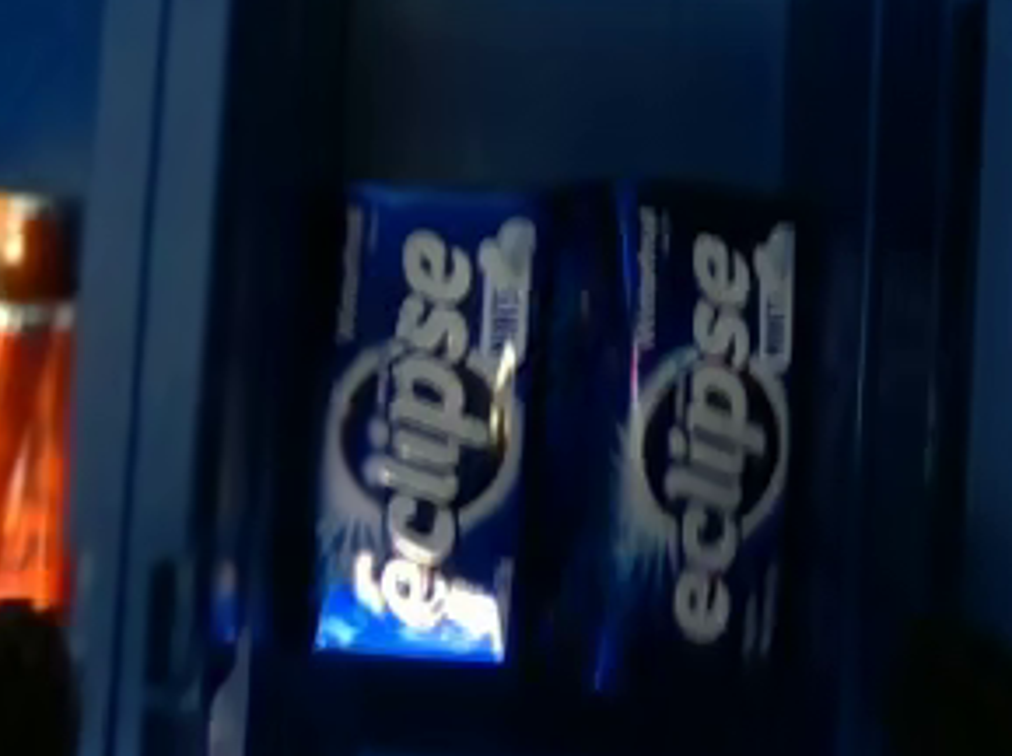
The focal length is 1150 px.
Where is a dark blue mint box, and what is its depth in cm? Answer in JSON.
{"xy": [421, 439], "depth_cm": 18.0}
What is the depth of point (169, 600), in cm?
12.8
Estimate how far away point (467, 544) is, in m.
0.180
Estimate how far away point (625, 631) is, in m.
0.174
